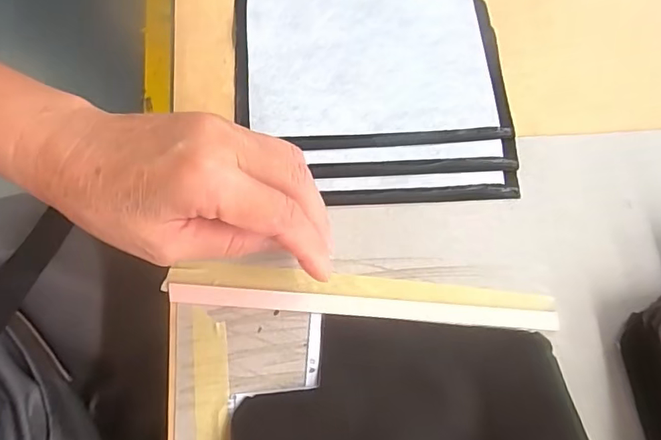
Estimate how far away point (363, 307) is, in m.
0.262
